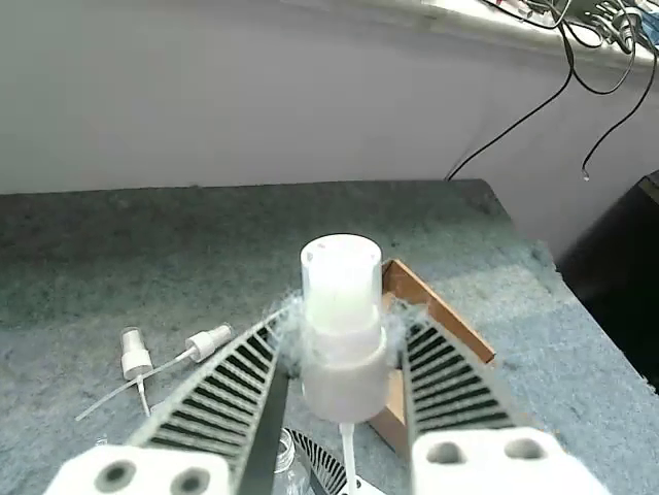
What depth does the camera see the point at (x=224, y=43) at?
The depth is 42.3 centimeters.
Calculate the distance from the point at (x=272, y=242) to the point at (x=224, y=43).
It comes to 22.2 centimeters.
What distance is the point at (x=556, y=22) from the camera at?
Approximately 56.6 centimeters.
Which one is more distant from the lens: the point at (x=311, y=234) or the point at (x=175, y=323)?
The point at (x=311, y=234) is further away.
